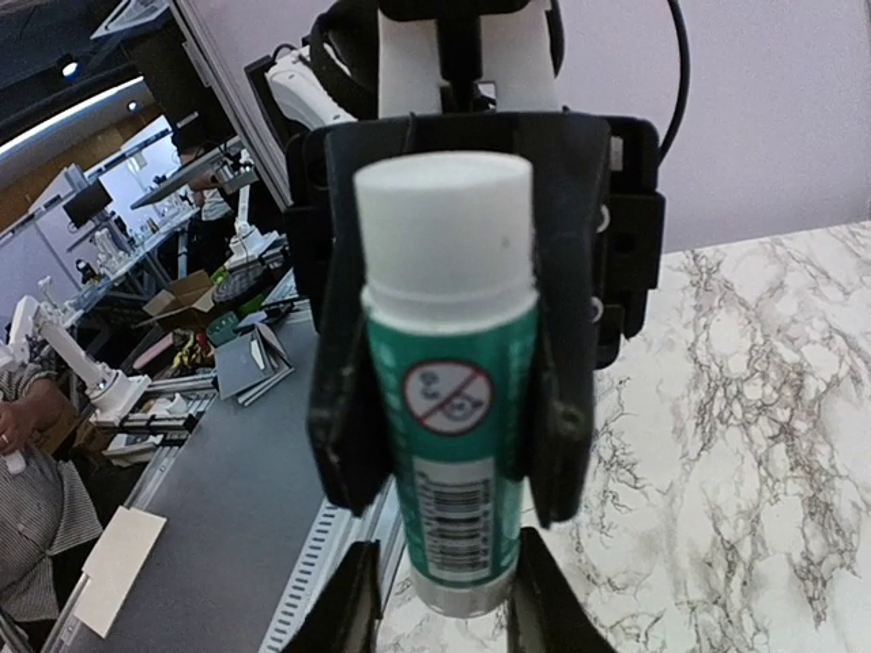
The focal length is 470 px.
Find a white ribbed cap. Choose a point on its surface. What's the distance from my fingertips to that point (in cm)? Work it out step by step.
Where the fingertips would meet: at (429, 561), depth ~ 9.4 cm
White ribbed cap: at (445, 216), depth ~ 4.0 cm
Forward = object depth - fingertip depth = 4.0 - 9.4 = -5.4 cm
Right of the fingertips ~ 0.1 cm
Down from the fingertips ~ -6.1 cm
Distance = sqrt(forward**2 + right**2 + down**2) = sqrt((-5.4)**2 + 0.1**2 + (-6.1)**2) = 8.1 cm
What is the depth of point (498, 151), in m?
0.100
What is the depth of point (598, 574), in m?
0.344
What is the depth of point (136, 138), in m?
3.509
